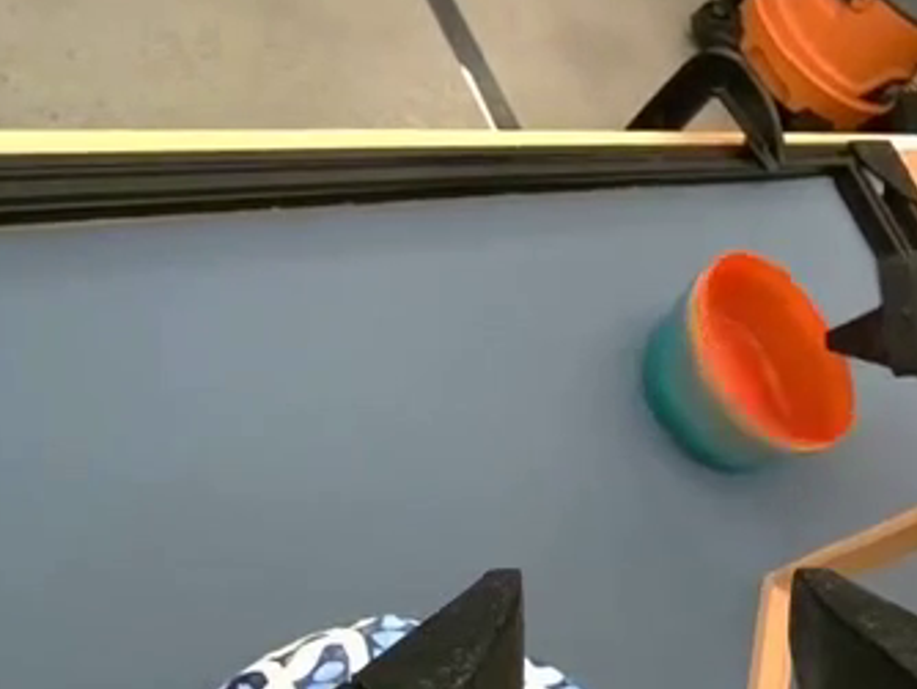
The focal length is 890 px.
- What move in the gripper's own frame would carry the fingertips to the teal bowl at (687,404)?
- right by 48 millimetres, then down by 85 millimetres, then forward by 375 millimetres
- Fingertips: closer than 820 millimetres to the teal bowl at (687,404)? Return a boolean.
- true
